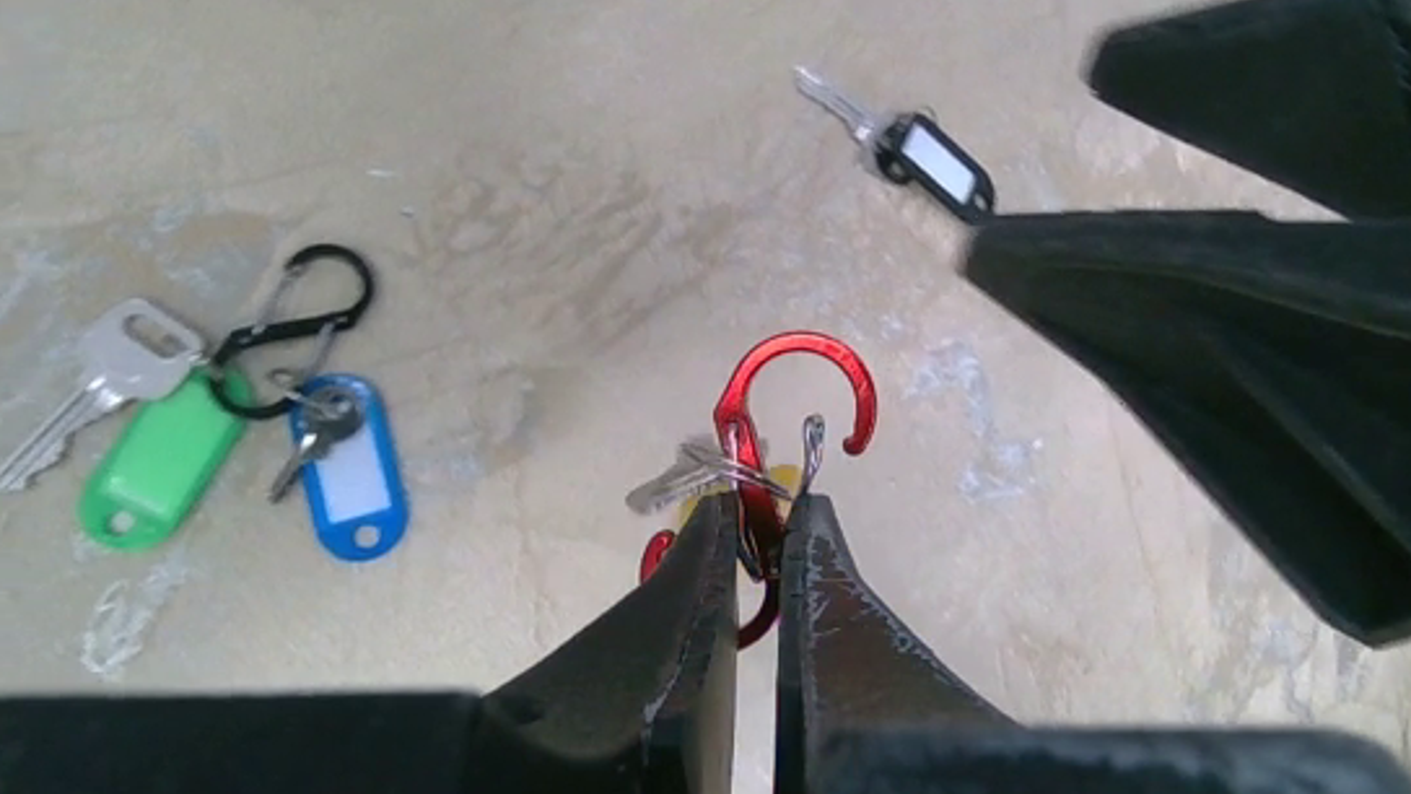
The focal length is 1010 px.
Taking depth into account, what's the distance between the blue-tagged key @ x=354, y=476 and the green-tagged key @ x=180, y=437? around 40 millimetres
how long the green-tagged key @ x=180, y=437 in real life around 41 millimetres
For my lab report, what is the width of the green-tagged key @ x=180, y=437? around 23 millimetres
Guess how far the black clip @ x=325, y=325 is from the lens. around 260 millimetres
